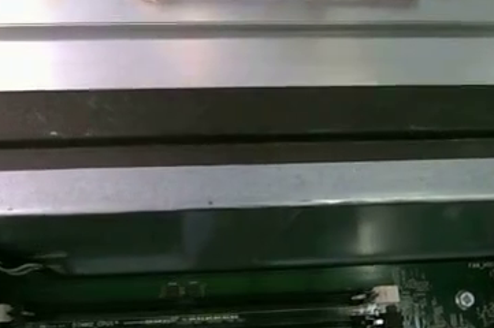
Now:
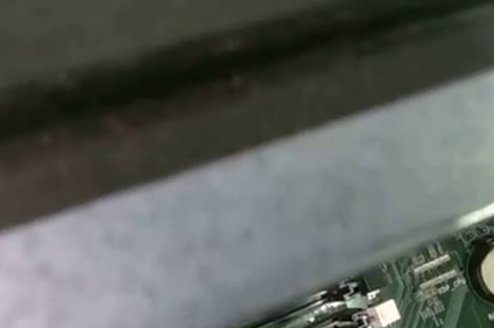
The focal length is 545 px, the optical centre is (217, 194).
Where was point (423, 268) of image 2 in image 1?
out of view
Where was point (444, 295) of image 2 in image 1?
out of view
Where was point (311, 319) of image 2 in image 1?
out of view
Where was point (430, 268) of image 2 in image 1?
out of view
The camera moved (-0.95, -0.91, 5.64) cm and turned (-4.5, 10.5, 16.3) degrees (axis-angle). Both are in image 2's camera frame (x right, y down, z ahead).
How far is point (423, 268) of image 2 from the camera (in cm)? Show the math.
Same point in image 1: out of view, so can't triangulate
Depth by eye ≈ 18.5 cm
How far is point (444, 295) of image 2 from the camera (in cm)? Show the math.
Same point in image 1: out of view, so can't triangulate
Depth by eye ≈ 18.4 cm
